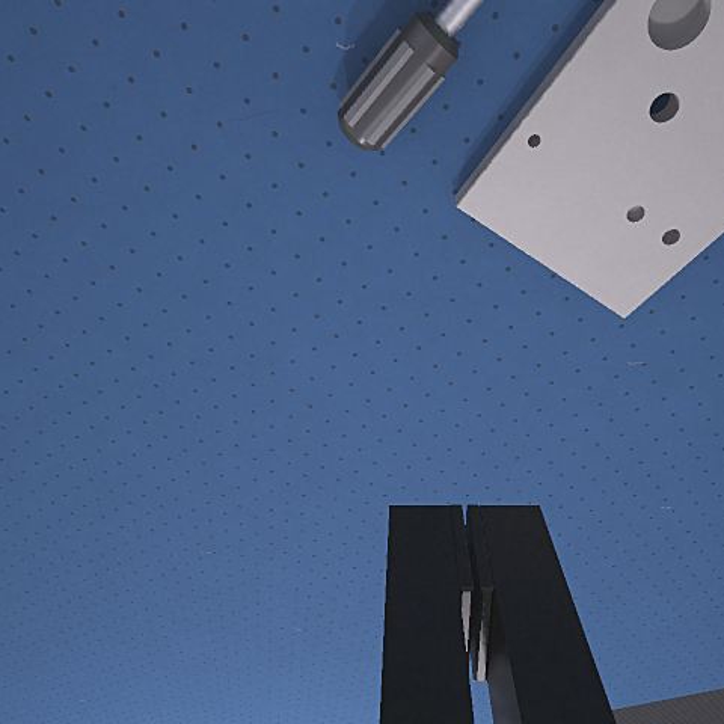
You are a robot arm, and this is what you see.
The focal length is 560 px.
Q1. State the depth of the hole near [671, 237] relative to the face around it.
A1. Around 0.5cm

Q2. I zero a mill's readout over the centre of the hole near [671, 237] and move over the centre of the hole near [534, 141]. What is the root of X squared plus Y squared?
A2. Around 7.2cm

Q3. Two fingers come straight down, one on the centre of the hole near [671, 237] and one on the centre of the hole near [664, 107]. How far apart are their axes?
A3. Around 5.3cm

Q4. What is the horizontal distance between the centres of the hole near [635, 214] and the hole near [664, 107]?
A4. Around 4.0cm

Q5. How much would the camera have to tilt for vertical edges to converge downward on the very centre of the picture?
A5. Around 41°

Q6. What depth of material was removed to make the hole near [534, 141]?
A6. Around 0.5cm

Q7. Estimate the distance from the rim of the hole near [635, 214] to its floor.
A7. Around 0.4cm

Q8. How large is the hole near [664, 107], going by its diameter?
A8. Around 1.0cm

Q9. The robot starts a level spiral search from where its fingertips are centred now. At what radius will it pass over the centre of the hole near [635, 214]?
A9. Around 7.7cm

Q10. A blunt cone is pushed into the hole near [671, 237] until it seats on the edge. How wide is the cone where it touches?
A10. Around 0.7cm

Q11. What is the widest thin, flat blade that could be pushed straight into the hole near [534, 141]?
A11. Around 0.5cm

